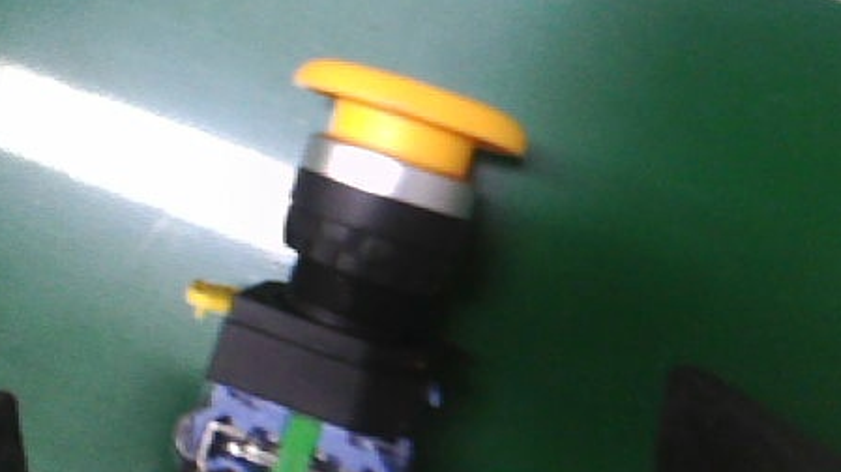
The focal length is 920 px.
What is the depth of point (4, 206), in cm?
17.6
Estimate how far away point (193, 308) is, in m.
0.171
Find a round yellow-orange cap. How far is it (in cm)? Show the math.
Position in the image: (399, 117)
Opposite edges: (297, 83), (512, 155)
Size in the image = sqrt((512 - 297)^2 + (155 - 83)^2) = 227 px
Physical size ≈ 3.8 cm
Depth = focal length * physical size / size in the image = 920 * 3.8 / 227 = 15.4 cm
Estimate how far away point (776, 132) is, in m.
0.161
